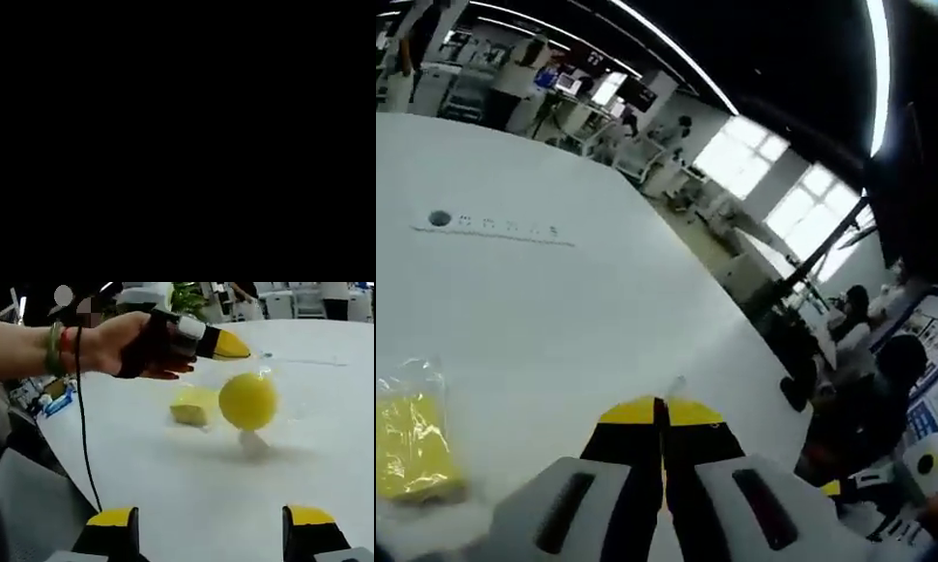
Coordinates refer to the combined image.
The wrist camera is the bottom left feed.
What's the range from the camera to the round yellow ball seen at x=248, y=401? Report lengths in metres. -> 0.249 m
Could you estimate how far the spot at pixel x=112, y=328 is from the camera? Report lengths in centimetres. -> 21.0 cm
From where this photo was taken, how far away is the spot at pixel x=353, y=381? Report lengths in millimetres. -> 344 mm
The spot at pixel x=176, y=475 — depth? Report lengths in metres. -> 0.321 m
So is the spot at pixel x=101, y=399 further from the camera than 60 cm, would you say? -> yes
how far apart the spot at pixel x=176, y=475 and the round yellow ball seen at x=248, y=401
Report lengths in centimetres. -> 16.4 cm
